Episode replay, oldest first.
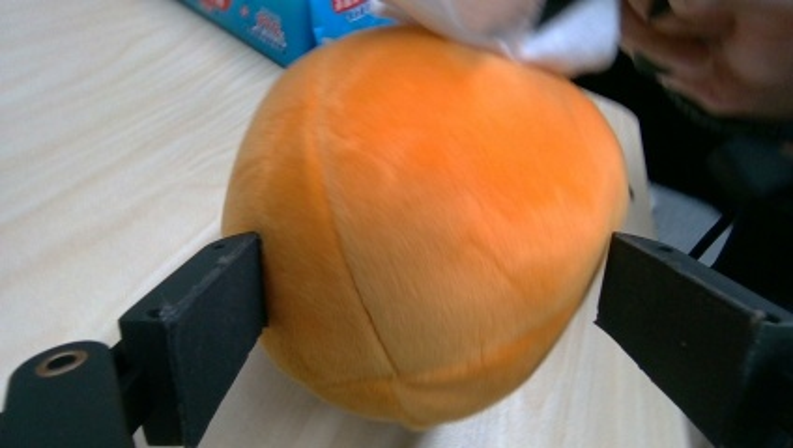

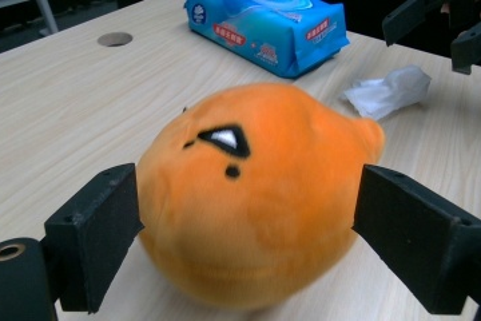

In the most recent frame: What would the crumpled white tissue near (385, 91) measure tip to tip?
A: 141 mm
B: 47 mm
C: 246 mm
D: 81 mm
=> D: 81 mm
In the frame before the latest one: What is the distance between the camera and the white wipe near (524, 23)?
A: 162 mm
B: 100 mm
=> B: 100 mm
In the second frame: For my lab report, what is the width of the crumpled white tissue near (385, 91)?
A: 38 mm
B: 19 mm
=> A: 38 mm
